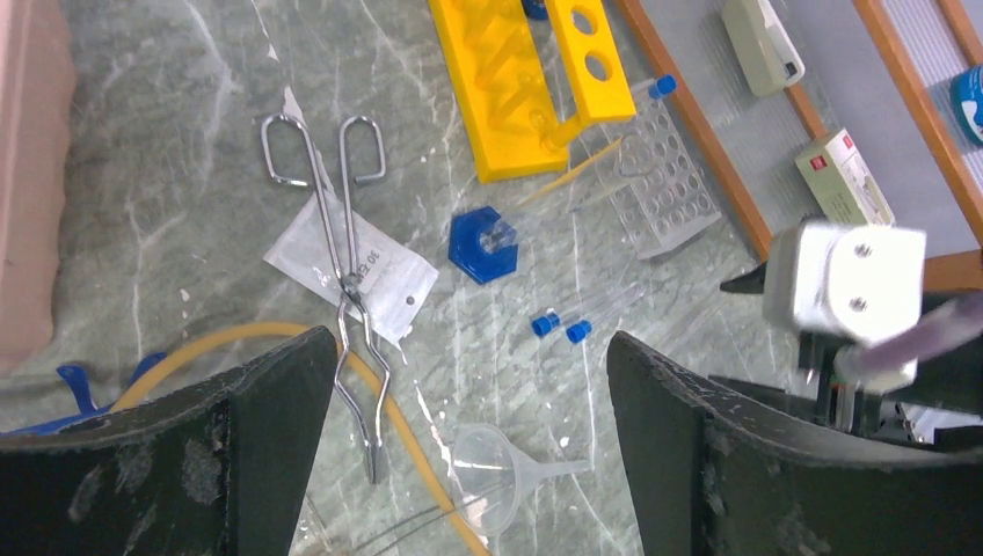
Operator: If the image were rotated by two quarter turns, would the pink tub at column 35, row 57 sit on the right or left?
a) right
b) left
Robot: a
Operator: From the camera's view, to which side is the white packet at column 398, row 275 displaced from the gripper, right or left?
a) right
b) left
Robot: b
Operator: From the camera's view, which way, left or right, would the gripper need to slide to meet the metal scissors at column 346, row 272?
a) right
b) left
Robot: b
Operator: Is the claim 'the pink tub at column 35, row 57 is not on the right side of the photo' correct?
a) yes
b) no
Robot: a
